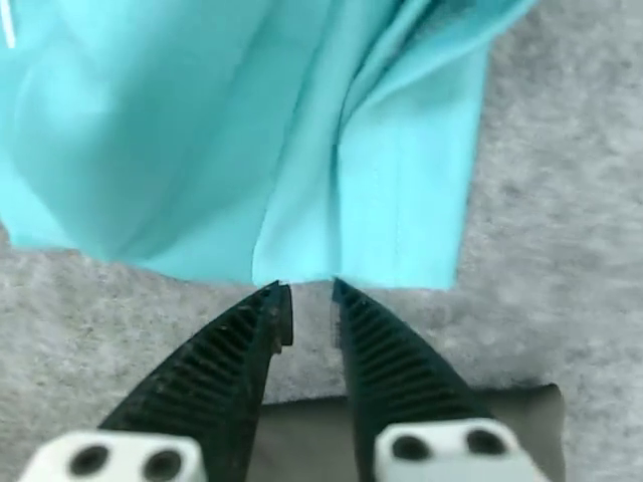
Give me the range from the camera to the surface at x=203, y=408. 8.6 cm
How far does the camera sit from the surface at x=278, y=254? 12.6 cm
which is nearer, the surface at x=627, y=357 or the surface at x=427, y=465 the surface at x=427, y=465
